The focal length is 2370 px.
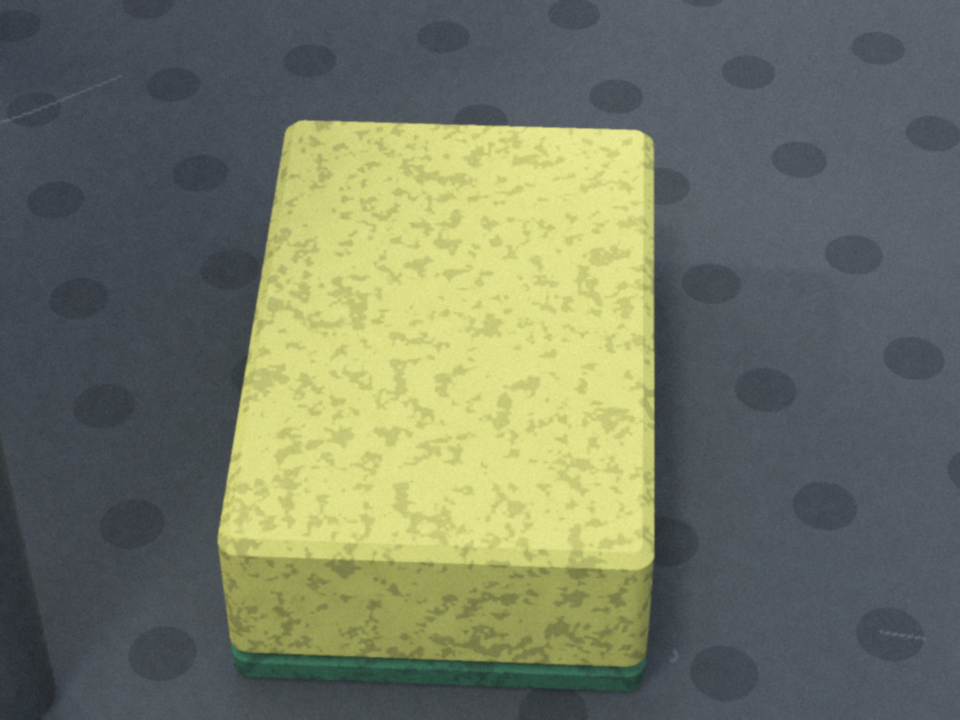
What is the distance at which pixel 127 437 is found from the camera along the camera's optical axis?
0.45 meters

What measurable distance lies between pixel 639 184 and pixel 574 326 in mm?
40

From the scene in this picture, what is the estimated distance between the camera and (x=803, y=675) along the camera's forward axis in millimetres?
412

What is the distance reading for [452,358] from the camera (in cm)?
41.6

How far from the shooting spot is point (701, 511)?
0.44m

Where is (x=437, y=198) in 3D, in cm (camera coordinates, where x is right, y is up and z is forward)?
(-0.8, 3.0, 44.6)

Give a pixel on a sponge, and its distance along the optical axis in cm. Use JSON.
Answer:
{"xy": [449, 411], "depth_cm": 40.8}

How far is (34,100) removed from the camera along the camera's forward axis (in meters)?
0.52

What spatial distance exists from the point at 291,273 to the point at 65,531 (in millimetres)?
63

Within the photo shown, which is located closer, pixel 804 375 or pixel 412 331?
pixel 412 331

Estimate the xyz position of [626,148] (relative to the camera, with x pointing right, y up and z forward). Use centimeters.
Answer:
(2.8, 4.1, 45.6)

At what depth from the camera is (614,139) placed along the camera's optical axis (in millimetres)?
458

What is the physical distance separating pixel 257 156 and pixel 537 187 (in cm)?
8.6

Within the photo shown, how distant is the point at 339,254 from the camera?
43.5 cm

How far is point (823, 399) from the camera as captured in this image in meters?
0.46

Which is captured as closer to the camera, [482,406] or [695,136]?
[482,406]

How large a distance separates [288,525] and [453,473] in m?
0.03

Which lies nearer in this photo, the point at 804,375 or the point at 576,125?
the point at 804,375
